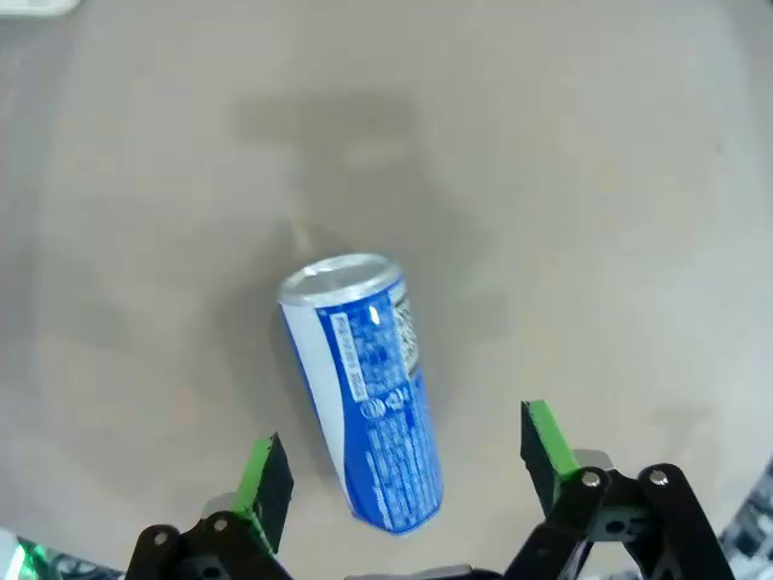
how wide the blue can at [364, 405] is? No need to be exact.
49 mm.
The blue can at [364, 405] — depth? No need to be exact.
175 mm.
